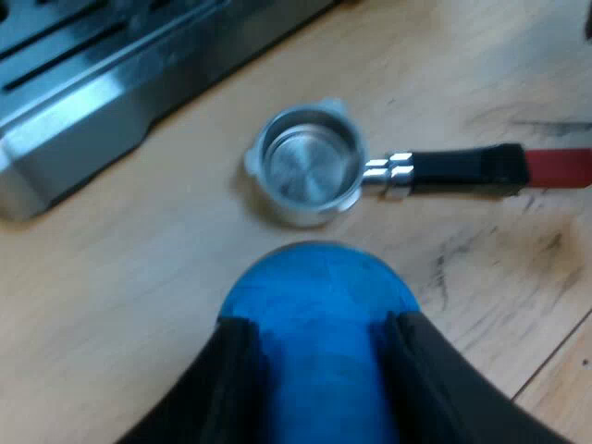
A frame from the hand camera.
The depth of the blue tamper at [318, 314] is eleven centimetres.
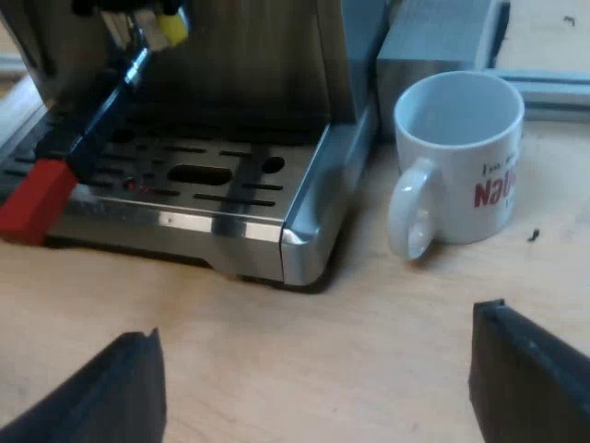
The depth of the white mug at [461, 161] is thirty-five centimetres.
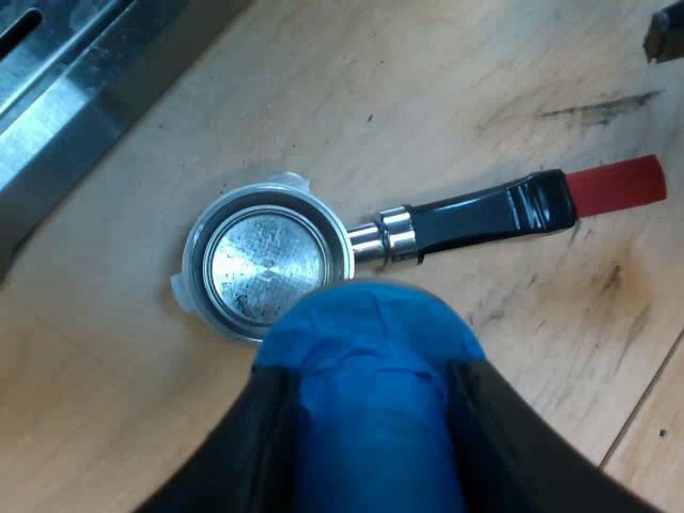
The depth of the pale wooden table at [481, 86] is thirty centimetres.
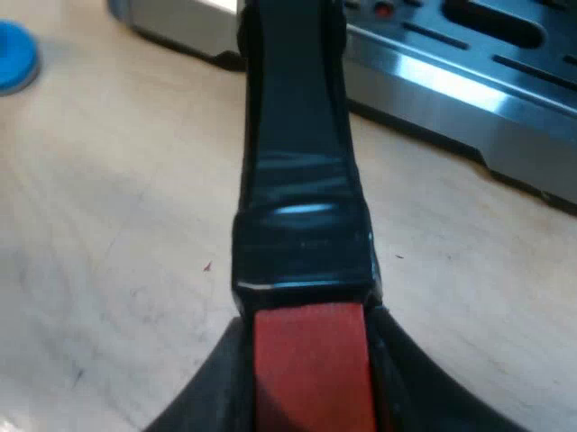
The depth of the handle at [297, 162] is ten centimetres.
